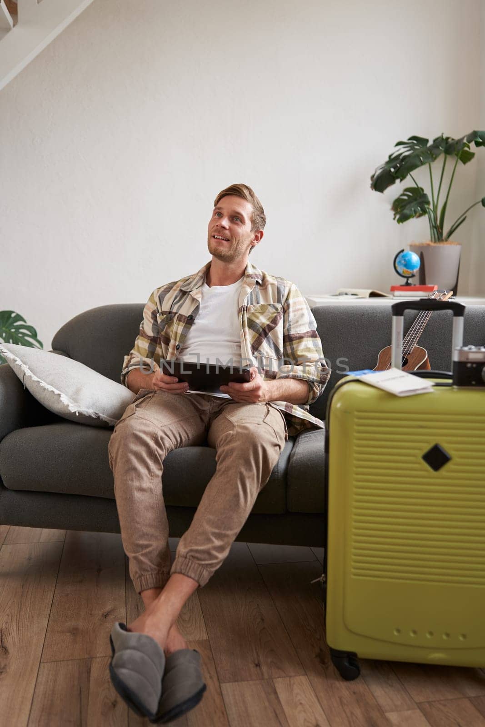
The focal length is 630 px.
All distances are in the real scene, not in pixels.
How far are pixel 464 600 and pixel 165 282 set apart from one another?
2337mm

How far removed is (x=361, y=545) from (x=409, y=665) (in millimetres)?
344

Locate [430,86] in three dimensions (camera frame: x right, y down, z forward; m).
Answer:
(0.99, -1.46, 3.31)

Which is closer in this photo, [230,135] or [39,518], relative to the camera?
[39,518]

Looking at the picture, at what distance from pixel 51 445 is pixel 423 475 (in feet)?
3.48

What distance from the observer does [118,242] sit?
3254mm

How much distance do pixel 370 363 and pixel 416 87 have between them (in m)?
1.87

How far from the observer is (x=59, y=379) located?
1951mm

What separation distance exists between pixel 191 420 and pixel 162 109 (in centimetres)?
201

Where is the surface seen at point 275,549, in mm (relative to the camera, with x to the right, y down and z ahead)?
(110, 628, 2121)

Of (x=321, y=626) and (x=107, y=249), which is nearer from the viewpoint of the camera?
(x=321, y=626)

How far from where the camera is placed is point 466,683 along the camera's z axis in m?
1.38

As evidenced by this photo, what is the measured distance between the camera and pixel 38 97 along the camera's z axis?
3127mm

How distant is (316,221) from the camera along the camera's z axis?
3342 mm

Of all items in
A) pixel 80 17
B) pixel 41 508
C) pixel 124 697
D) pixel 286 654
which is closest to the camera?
pixel 124 697

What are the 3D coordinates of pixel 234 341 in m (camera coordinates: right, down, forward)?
(-0.03, -0.07, 2.06)

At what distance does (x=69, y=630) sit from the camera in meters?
1.58

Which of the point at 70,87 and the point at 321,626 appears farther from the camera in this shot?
the point at 70,87

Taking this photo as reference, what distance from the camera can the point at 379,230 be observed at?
3369 mm

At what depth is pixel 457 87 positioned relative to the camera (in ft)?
10.9

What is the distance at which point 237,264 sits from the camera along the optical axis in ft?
6.98

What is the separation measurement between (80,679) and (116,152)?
2.56 metres

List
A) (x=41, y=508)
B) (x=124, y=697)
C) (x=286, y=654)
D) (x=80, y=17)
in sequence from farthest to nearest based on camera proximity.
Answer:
1. (x=80, y=17)
2. (x=41, y=508)
3. (x=286, y=654)
4. (x=124, y=697)
